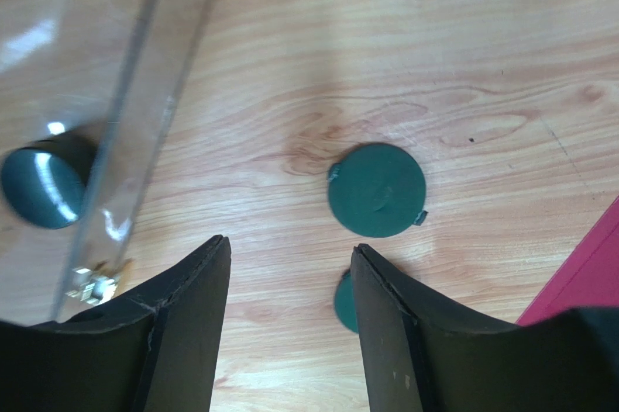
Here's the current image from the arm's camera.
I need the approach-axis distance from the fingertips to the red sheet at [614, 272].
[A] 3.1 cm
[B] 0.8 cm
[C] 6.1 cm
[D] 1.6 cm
[A]
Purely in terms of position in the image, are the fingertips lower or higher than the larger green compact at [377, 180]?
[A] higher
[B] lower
[B]
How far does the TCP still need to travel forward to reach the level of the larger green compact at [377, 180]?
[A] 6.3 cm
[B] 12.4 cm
[A]
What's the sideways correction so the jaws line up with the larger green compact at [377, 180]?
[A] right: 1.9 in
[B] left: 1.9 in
[A]
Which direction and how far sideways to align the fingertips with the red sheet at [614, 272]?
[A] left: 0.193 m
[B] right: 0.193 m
[B]
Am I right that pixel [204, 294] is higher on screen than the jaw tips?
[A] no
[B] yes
[A]
